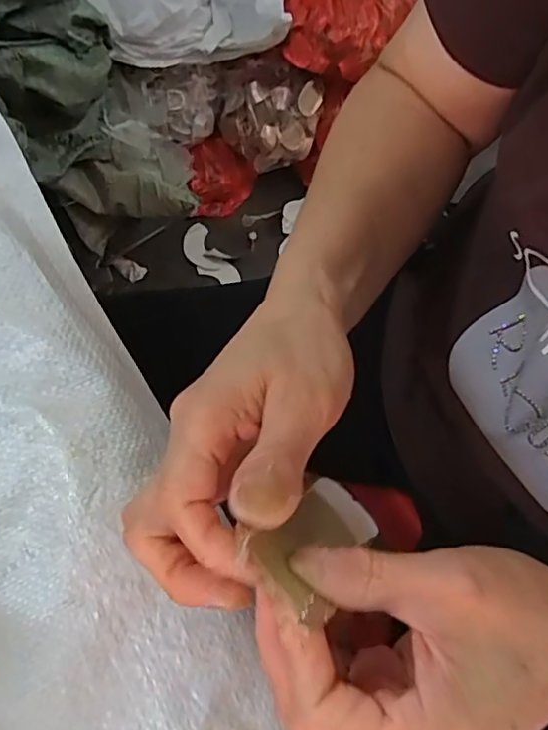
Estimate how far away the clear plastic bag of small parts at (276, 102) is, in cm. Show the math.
Edge pixels: (270, 50), (270, 171)
True span: about 22.1 cm
Span in pixels = 171 - 50 = 121 px
Focal length: about 570 px
Depth = focal length * true span / span in pixels = 570 * 22.1 / 121 = 104.1 cm
